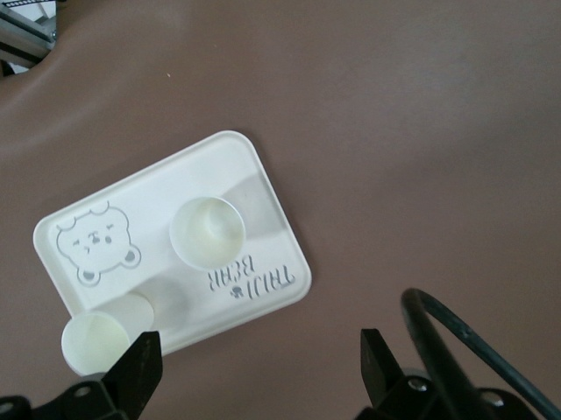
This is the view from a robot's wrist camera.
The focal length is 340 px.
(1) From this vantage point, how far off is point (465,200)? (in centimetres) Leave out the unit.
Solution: 39.4
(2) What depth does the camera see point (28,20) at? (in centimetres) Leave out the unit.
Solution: 38.3
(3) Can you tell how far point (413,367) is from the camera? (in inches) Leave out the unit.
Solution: 16.6
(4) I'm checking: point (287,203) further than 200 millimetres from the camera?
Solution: yes
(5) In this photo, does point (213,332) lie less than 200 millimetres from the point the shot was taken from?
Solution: no
